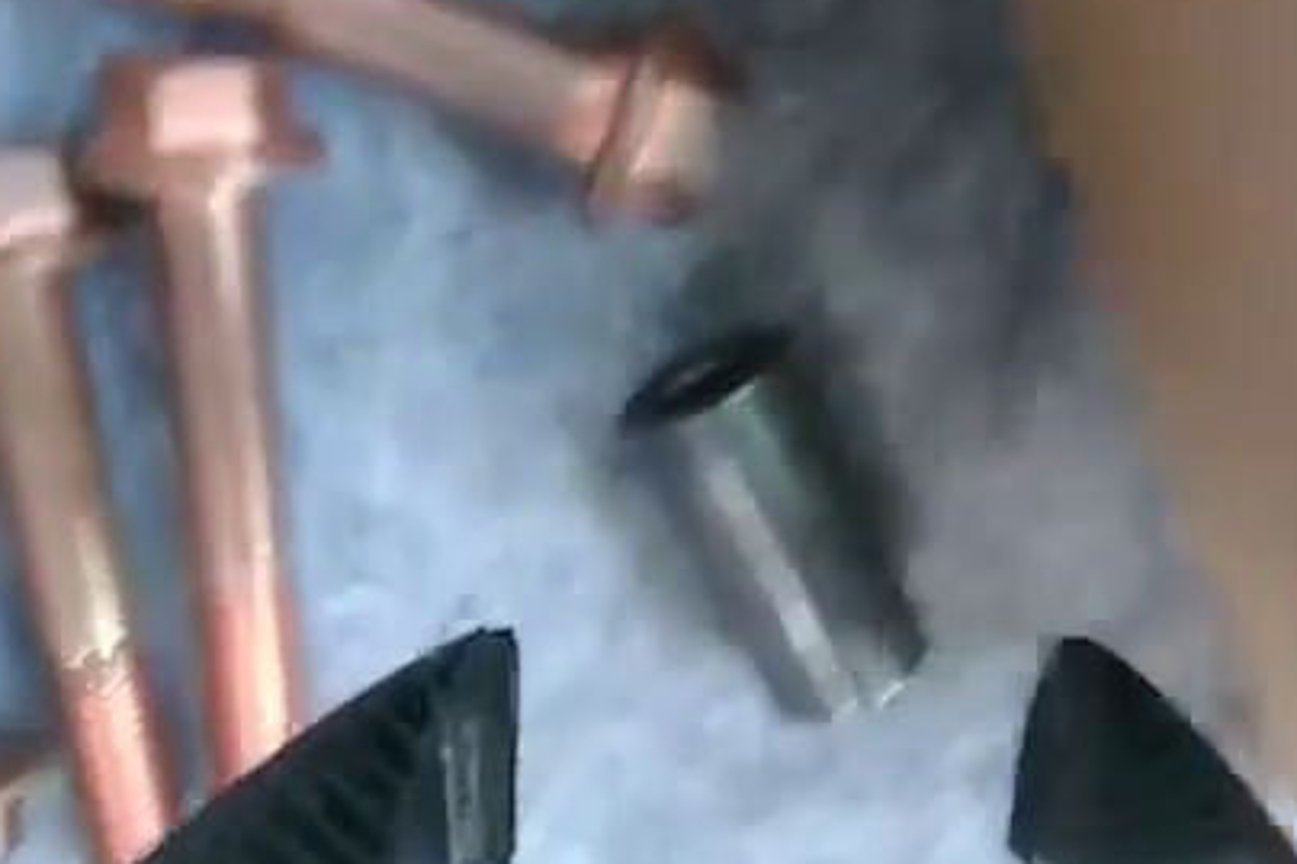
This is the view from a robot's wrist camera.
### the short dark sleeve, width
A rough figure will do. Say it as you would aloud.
Two centimetres

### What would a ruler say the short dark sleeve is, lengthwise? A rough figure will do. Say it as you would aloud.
Four centimetres

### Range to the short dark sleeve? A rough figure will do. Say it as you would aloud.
Fourteen centimetres

